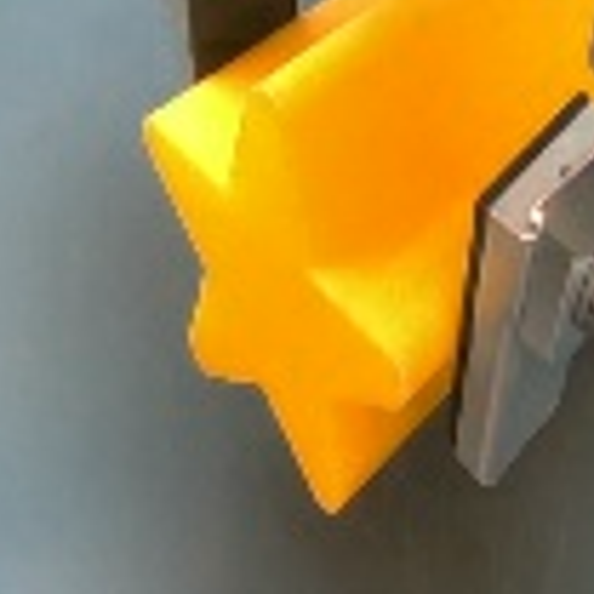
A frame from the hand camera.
Depth of the spot at (8, 471) minus depth of the spot at (305, 174)?
Answer: Close to 4.9 cm.
does the spot at (2, 539) exceed 10 cm in distance from the camera
Yes or no?
Answer: Yes
Which is farther away in this picture, the spot at (225, 48) or the spot at (65, 77)?
Answer: The spot at (65, 77) is more distant.
